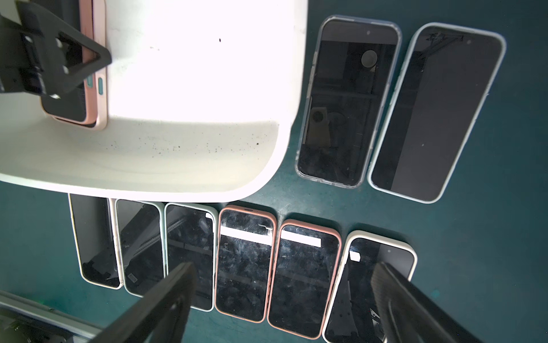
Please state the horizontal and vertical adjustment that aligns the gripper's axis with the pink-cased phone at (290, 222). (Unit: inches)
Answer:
0.5 in right, 2.8 in down
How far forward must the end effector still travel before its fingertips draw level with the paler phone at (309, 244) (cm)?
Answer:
roughly 10.9 cm
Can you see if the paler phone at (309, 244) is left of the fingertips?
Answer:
no
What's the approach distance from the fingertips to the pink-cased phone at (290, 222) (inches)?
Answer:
roughly 4.7 in
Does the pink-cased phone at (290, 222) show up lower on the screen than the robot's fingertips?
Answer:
no
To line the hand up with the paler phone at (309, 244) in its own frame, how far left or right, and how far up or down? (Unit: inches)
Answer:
1.4 in right, 3.8 in down
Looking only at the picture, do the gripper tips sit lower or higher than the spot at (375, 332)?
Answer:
higher
